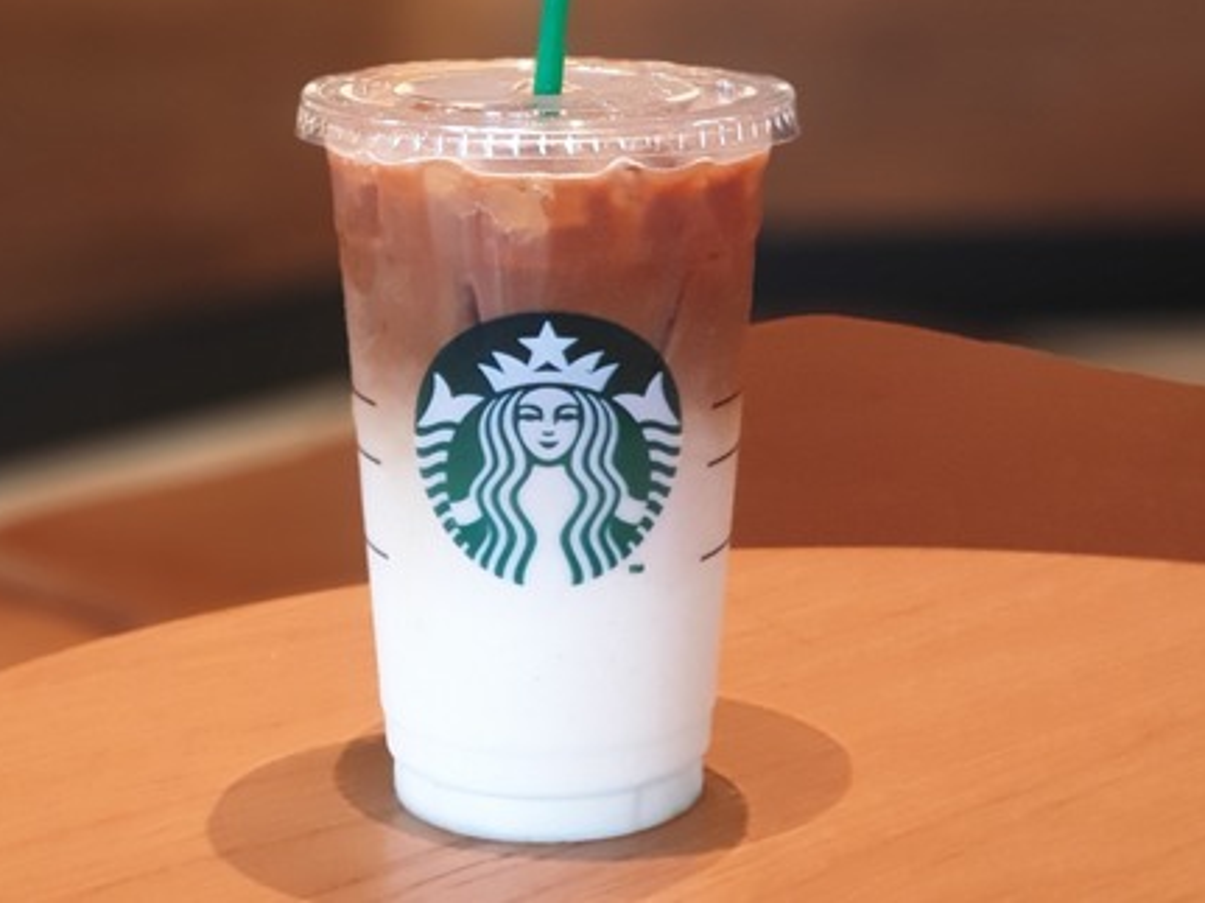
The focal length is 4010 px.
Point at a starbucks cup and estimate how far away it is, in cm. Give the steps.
Location: (546, 423)
Edges: (529, 65), (546, 837)
Apparent size = √((546 − 529)² + (837 − 65)²) = 772 px
Actual size ≈ 15.0 cm
Depth = focal length × actual size / apparent size = 4010 × 15.0 / 772 = 77.9 cm
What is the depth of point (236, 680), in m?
0.889
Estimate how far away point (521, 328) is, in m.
0.765
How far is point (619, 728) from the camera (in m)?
0.796
